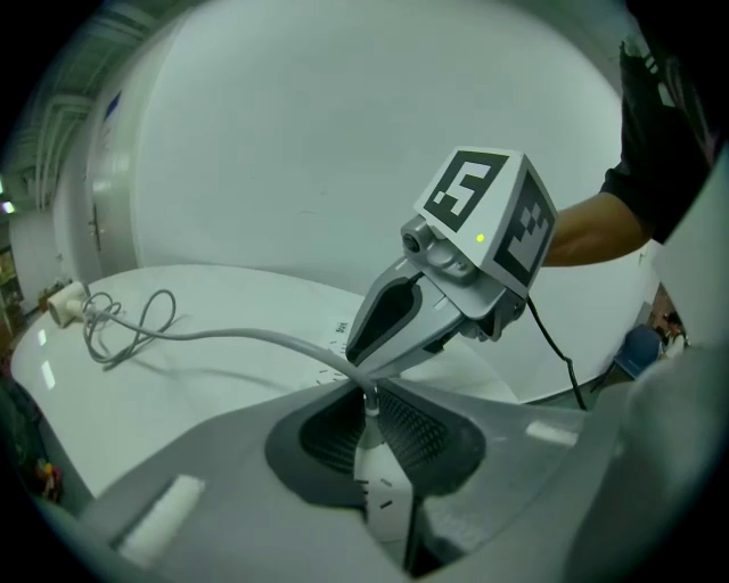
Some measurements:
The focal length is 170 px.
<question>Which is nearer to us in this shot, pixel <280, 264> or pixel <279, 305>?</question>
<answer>Pixel <279, 305> is closest.</answer>
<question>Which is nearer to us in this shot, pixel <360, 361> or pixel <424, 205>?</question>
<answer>Pixel <424, 205> is closest.</answer>
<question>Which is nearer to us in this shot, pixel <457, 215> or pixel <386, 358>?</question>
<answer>Pixel <457, 215> is closest.</answer>
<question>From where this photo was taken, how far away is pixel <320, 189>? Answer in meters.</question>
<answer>Its depth is about 0.368m.</answer>
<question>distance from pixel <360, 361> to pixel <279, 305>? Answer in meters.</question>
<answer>That's roughly 0.222m.</answer>
